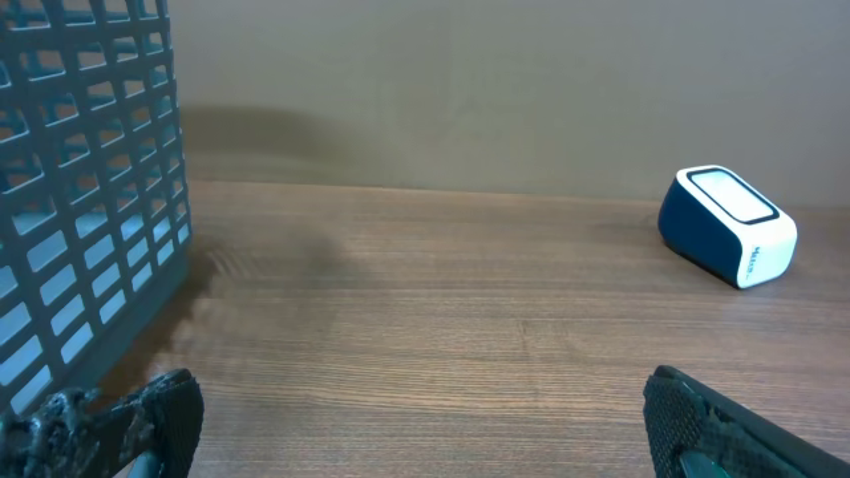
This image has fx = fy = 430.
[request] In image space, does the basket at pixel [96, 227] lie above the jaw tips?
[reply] Yes.
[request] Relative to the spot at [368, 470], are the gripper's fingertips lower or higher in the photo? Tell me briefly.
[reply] The gripper's fingertips are higher in the photo.
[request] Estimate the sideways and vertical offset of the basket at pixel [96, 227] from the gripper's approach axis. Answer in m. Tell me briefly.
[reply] You'd move 0.207 meters to the left and 0.038 meters down.
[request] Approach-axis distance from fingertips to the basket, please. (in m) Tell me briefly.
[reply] Roughly 0.172 meters ahead of the tips.
